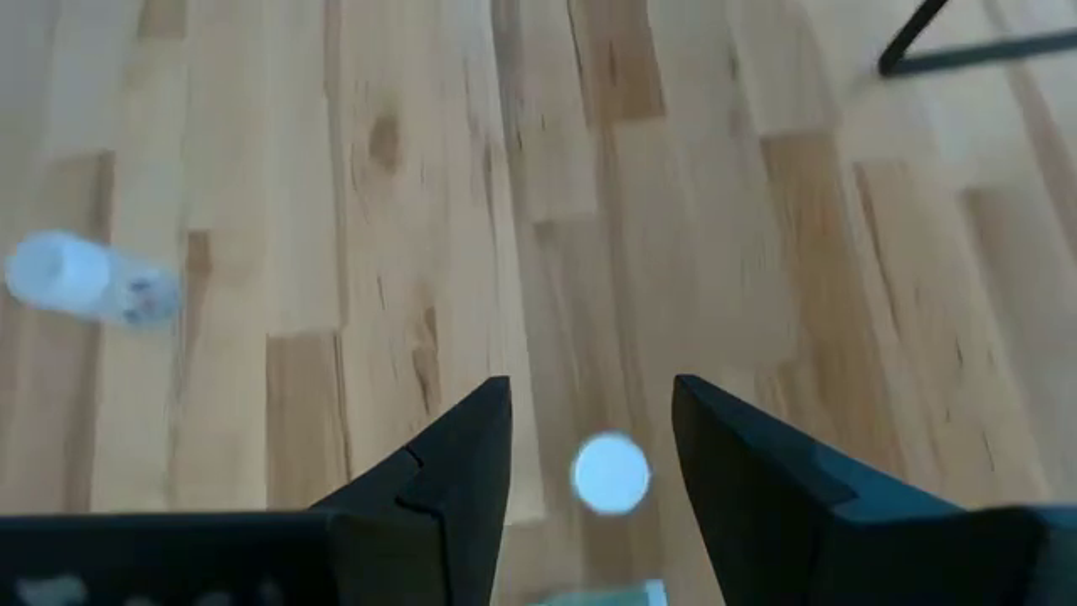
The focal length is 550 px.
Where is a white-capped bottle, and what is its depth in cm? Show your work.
Location: (73, 276)
Opposite edges: (85, 317), (102, 244)
Span in the image = sqrt((102 - 85)^2 + (317 - 244)^2) = 75 px
Actual span ≈ 3.3 cm
Distance = focal length * actual span / span in the image = 550 * 3.3 / 75 = 24.2 cm
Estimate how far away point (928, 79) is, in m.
0.283
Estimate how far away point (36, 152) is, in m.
0.304
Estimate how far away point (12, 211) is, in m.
0.296
